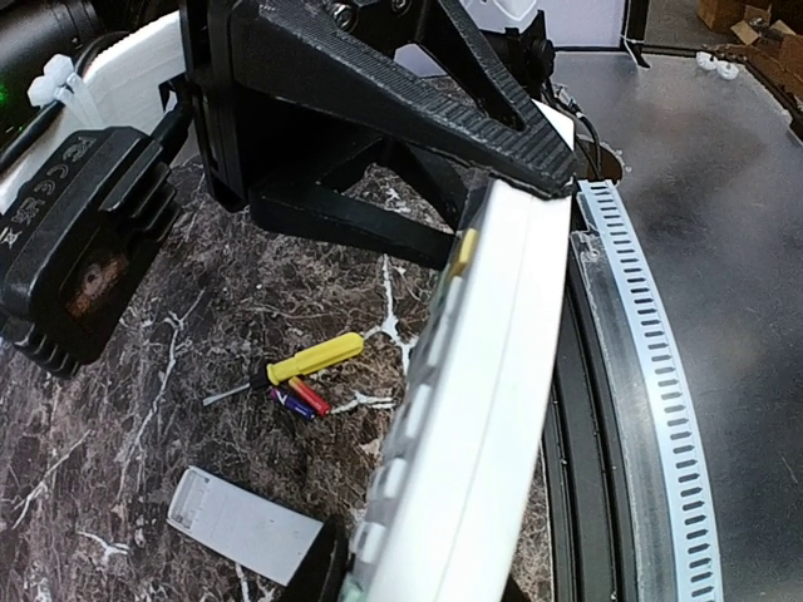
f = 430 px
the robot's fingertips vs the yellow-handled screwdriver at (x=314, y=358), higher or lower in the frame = lower
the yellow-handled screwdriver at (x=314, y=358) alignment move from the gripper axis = left 6.5 centimetres, then down 9.1 centimetres
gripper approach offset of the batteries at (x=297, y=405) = 20.1 centimetres
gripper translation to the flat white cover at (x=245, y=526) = left 10.8 centimetres, then down 16.9 centimetres, then forward 11.8 centimetres
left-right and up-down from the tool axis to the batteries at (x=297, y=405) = left 7.6 centimetres, then down 11.8 centimetres
